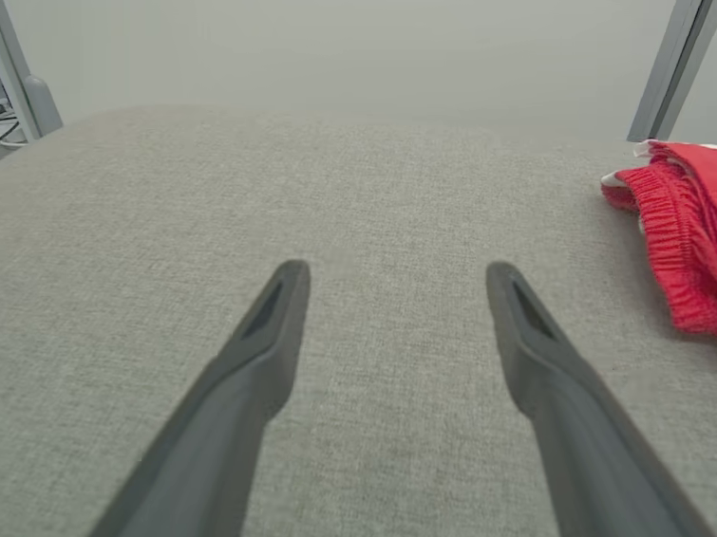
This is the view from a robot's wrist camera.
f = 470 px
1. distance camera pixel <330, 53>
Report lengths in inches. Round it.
about 26 in
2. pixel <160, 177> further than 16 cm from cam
yes
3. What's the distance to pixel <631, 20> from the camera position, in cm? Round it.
about 53 cm
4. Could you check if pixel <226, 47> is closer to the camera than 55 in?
yes
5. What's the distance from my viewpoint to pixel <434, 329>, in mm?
about 201 mm
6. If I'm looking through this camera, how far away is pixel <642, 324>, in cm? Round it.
about 19 cm
